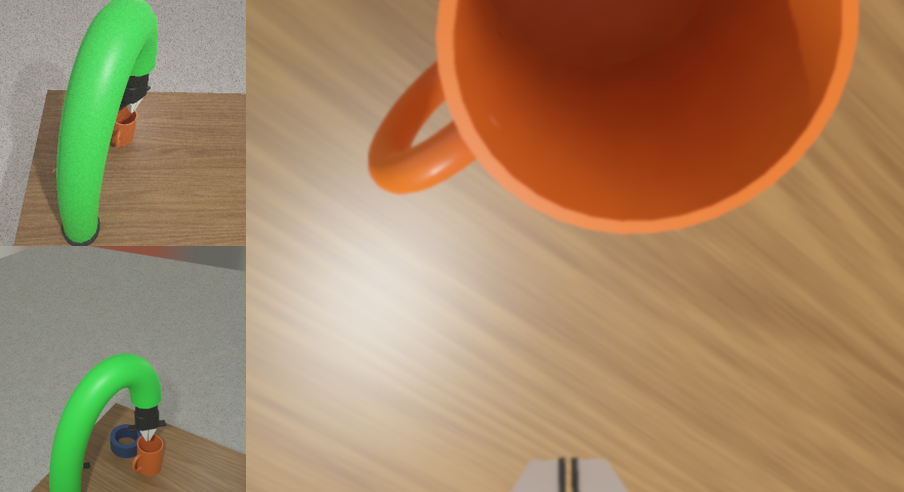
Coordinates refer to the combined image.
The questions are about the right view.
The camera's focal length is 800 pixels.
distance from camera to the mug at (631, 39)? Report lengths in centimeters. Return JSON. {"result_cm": 25.0}
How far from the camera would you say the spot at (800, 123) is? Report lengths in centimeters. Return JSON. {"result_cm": 16.2}
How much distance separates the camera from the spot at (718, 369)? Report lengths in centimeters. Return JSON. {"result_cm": 32.8}
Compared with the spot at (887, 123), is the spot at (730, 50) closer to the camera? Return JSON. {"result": true}
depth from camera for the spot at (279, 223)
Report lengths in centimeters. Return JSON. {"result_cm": 28.0}
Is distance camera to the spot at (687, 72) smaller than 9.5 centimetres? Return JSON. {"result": false}
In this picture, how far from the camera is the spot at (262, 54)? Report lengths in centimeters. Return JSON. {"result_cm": 24.9}
